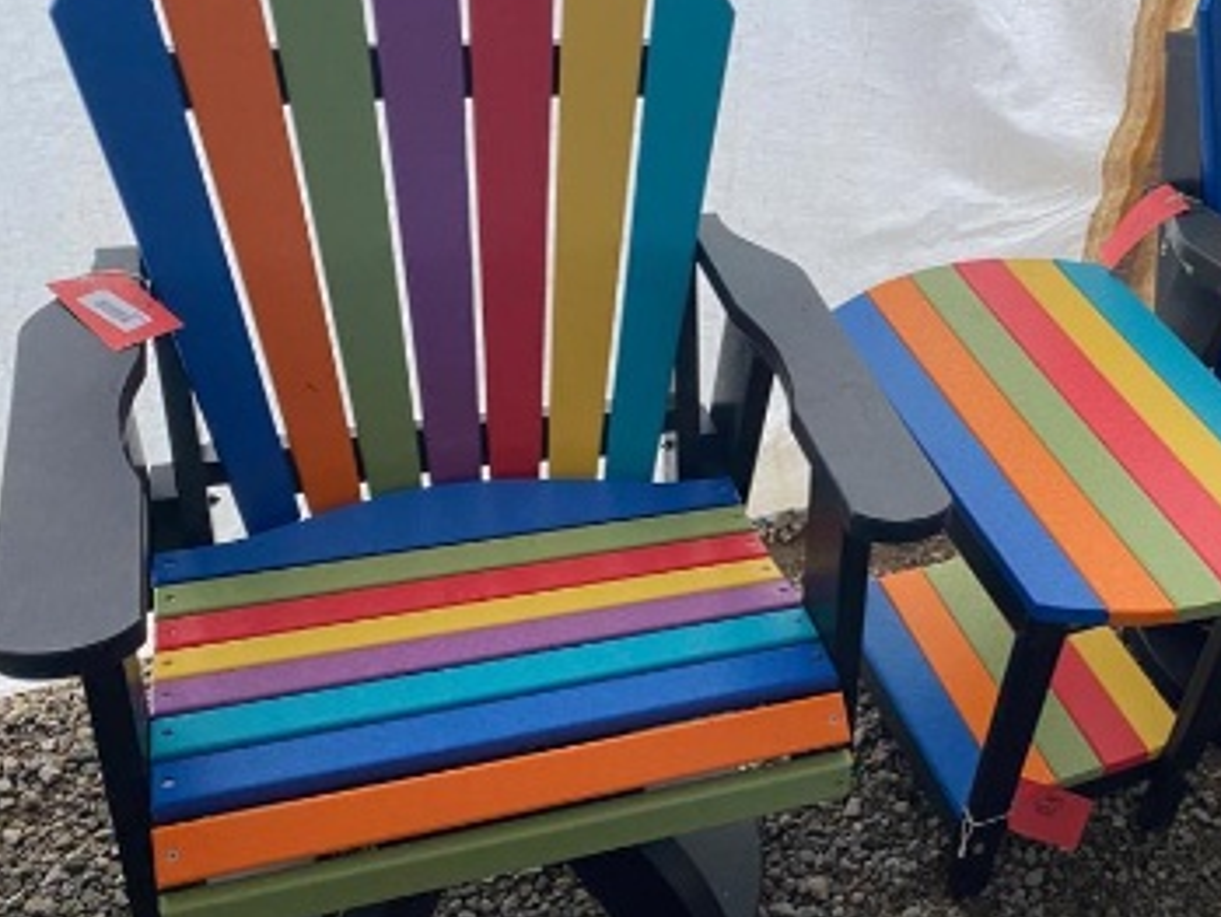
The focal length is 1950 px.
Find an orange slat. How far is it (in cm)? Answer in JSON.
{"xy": [491, 792], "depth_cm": 141.0}
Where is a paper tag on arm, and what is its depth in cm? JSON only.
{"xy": [113, 309], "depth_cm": 150.1}
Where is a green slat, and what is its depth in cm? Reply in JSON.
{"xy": [498, 848], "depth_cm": 141.3}
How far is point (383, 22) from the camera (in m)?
1.562
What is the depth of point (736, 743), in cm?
148.0
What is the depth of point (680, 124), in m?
1.662
